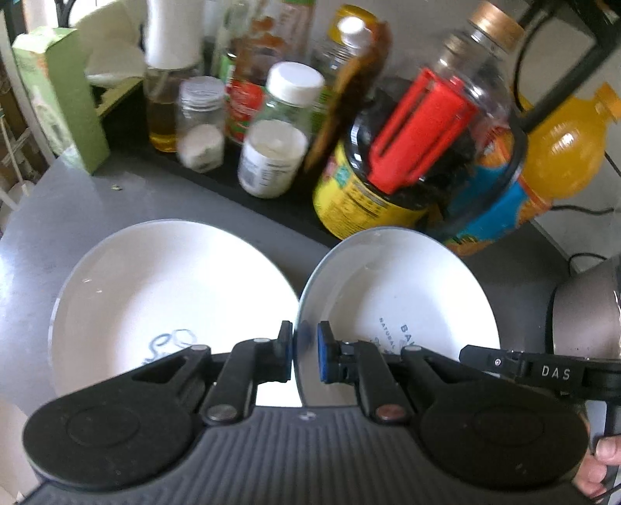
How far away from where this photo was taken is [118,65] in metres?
0.21

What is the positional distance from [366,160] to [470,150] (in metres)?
0.08

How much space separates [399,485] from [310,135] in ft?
0.83

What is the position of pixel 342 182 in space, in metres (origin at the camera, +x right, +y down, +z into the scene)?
(0.028, -0.061, 0.230)

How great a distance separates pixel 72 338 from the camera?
169 mm

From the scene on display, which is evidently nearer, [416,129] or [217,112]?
[416,129]

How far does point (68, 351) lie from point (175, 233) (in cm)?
13.7

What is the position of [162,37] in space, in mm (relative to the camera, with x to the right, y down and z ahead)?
(-115, -176, 160)

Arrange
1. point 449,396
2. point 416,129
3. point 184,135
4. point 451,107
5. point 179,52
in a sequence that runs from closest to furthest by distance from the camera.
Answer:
point 449,396 → point 451,107 → point 416,129 → point 179,52 → point 184,135

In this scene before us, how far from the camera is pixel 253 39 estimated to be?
18.1 centimetres

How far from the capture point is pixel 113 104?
263 millimetres

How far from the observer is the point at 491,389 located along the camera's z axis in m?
0.06

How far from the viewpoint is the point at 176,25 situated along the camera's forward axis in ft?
0.51

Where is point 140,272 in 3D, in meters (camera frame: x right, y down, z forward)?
(-0.142, 0.012, 0.219)

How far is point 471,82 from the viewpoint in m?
0.13

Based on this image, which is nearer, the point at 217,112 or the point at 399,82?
the point at 399,82

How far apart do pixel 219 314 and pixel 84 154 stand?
22.1 centimetres

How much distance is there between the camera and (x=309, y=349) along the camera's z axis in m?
0.16

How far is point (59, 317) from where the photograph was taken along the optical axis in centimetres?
16.2

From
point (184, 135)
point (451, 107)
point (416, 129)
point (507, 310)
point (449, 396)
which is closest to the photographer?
point (449, 396)

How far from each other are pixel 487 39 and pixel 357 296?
0.635 ft

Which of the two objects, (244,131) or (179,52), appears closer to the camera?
(179,52)

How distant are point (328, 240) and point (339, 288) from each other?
10.4 centimetres
